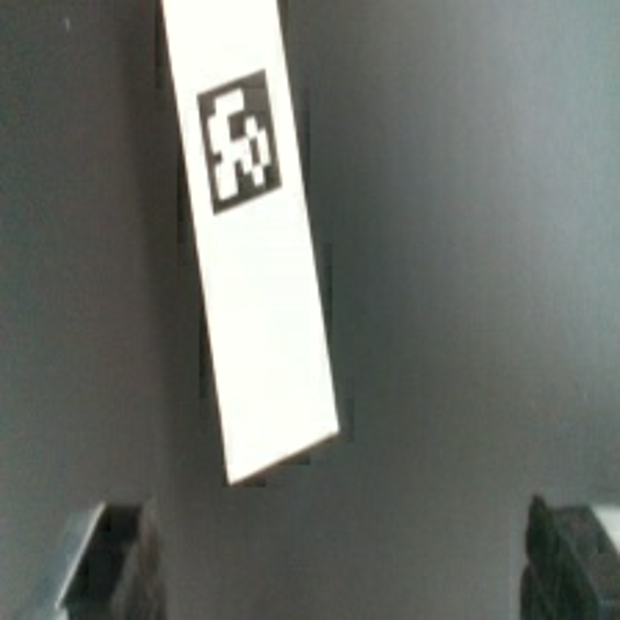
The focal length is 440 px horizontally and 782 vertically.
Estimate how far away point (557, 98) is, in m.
0.159
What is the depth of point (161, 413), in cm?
14.6
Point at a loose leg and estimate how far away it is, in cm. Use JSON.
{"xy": [264, 236], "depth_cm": 12.0}
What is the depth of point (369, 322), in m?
0.151
